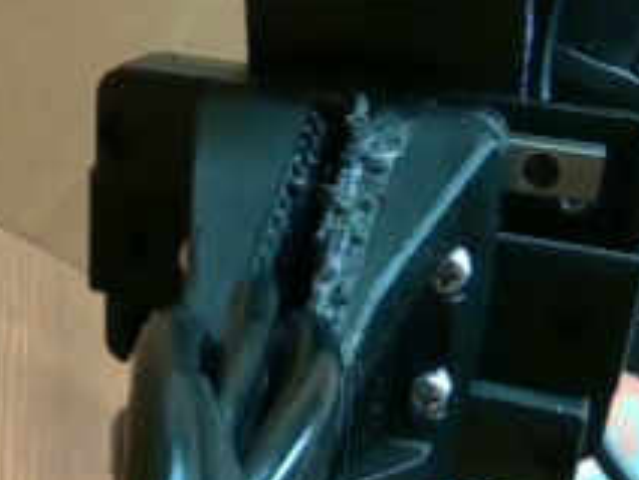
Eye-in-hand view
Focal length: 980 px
**Question:** Give me the depth of the surface at [251, 351]. [centimeters] Tell me briefly.
**Answer:** 11.6 cm from the camera.

**Question:** Which of the surface at [450, 267] and the surface at [339, 360] is at the front, depth-wise? Answer in a sentence.
**Answer:** The surface at [339, 360] is nearer the lens.

**Question:** Which has the lower depth value, the surface at [239, 291] or the surface at [31, 13]? Answer in a sentence.
**Answer:** The nearer one is the surface at [239, 291].

**Question:** At what distance from the camera does the surface at [577, 378] appear (centimeters)? Answer in a sentence.
**Answer:** I'd estimate 17.7 cm.

**Question:** Could you estimate how far the surface at [616, 297] is from the camera (centimeters)? Tell me briefly.
**Answer:** Estimated at 17.3 cm.

